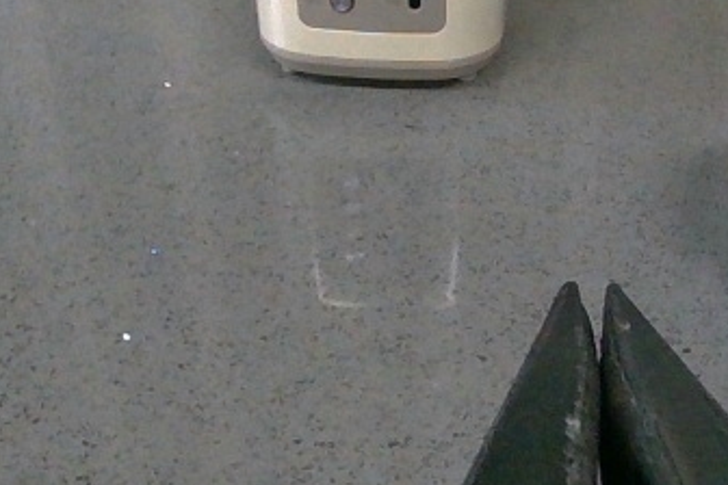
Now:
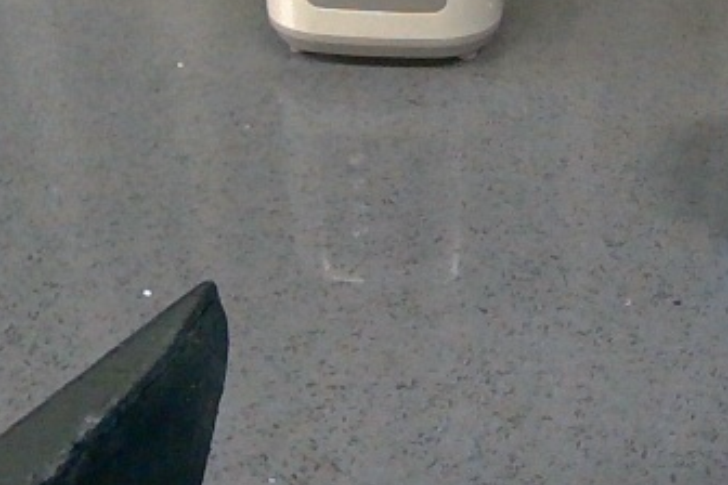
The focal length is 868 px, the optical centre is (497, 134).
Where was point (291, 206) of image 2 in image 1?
[280, 241]
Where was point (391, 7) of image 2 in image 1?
[387, 28]
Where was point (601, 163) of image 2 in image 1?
[605, 195]
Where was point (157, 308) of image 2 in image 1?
[136, 354]
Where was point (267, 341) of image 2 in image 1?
[252, 391]
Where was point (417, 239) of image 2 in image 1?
[412, 278]
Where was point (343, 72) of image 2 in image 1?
[337, 93]
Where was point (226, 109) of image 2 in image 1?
[215, 133]
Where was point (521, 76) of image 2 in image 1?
[522, 99]
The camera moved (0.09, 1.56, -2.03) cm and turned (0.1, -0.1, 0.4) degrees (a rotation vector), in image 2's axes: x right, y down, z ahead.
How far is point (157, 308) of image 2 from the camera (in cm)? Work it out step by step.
In image 1: (136, 354)
Lens distortion: small
Corrected for the turn = (136, 354) rotated by (-0.1, 0.1, -0.4) degrees = (139, 358)
Parallax in y = 358 − 308 = 50 px
Pixels from centre = 358 − 134 = 224 px
Depth = (focal length × move down − pixels from centre × move ahead) / parallax = (868 × 1.56 − 224 × (-2.03)) / 50 = (1354.08 − (-454.72)) / 50 = 1808.8 / 50 = 36.2 cm
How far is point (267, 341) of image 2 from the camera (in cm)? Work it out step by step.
In image 1: (252, 391)
Lens distortion: small
Corrected for the turn = (252, 391) rotated by (-0.1, 0.1, -0.4) degrees = (255, 394)
Parallax in y = 394 − 341 = 53 px
Pixels from centre = 394 − 134 = 260 px
Depth = (focal length × move down − pixels from centre × move ahead) / parallax = (868 × 1.56 − 260 × (-2.03)) / 53 = (1354.08 − (-527.8)) / 53 = 1881.88 / 53 = 35.5 cm
